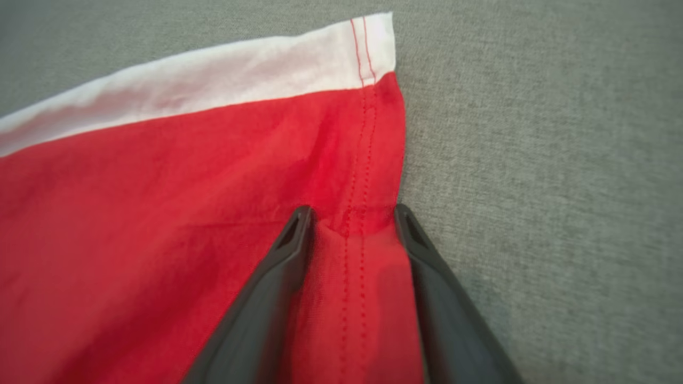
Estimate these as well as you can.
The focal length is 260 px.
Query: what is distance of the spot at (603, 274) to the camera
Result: Roughly 2.9 inches.
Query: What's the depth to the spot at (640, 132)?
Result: Roughly 3.5 inches.
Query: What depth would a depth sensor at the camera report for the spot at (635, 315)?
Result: Roughly 2.8 inches.
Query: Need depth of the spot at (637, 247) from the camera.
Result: Roughly 3.0 inches.
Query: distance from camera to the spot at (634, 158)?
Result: Roughly 3.3 inches.
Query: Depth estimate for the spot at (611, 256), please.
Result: Roughly 2.9 inches.
